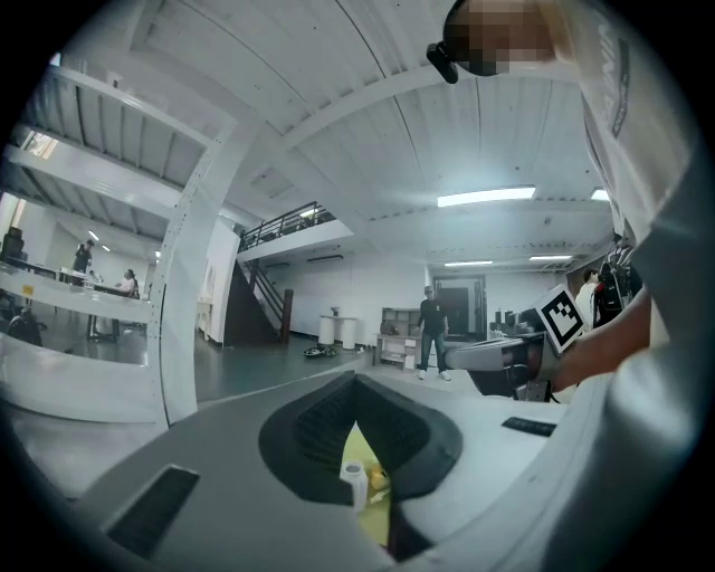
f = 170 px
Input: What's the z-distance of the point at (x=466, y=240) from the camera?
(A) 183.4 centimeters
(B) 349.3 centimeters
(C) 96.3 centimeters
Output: (B)
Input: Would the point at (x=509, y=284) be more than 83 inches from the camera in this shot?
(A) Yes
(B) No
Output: (A)
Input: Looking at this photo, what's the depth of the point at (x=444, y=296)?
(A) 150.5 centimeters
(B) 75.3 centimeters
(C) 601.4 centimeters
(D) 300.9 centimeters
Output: (C)
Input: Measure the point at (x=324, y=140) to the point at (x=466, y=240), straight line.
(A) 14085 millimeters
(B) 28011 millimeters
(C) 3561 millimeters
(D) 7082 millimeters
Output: (C)
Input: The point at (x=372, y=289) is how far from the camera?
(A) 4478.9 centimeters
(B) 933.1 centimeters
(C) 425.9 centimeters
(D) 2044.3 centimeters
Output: (C)
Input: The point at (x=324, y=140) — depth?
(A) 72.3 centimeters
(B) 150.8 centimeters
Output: (B)
